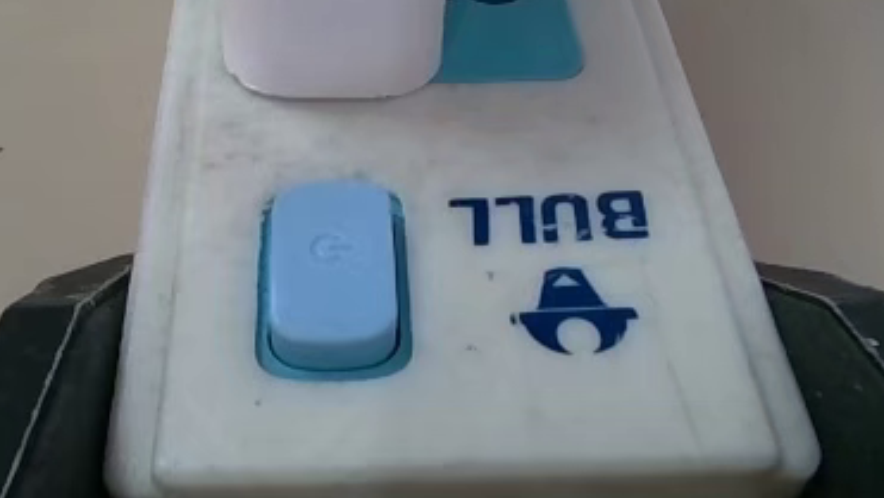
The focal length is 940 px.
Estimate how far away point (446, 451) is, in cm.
7.1
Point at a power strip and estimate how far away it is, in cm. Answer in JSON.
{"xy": [544, 399], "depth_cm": 7.4}
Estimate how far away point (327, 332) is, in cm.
7.4
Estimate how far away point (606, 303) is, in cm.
8.0
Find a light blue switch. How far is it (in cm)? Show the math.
Pixel: (332, 270)
Edges: (265, 276), (396, 276)
Span in pixels = 396 - 265 = 131 px
Real span ≈ 1.1 cm
Depth = focal length · real span / span in pixels = 940 · 1.1 / 131 = 7.9 cm
